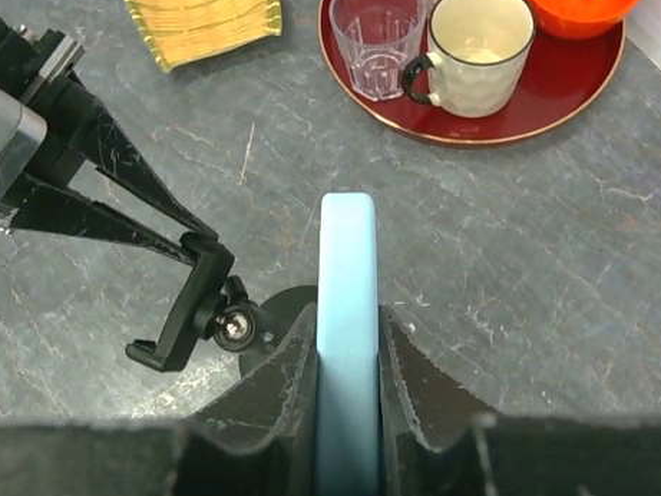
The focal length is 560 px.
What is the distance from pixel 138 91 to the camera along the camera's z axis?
590mm

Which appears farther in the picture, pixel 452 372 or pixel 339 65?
pixel 339 65

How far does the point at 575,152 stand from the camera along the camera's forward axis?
0.510 m

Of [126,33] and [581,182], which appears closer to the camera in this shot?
[581,182]

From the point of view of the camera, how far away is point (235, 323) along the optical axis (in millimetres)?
303

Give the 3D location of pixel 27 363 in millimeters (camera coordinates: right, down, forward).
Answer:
(-262, 100, 497)

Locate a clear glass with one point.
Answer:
[379, 29]

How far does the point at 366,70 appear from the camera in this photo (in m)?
0.512

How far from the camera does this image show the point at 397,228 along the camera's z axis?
0.502m

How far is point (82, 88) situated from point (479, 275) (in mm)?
352

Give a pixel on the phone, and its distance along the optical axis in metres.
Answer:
(349, 328), 0.109 metres

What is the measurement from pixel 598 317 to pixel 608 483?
474 mm

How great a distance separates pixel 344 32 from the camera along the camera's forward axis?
1.706 feet

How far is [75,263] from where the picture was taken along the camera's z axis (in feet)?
1.727

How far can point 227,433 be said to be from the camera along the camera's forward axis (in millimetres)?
73

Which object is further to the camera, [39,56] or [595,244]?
[595,244]

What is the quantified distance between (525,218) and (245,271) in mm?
254

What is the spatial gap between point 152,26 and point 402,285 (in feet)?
1.223

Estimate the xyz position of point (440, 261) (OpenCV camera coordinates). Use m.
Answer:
(0.097, 0.012, 0.487)
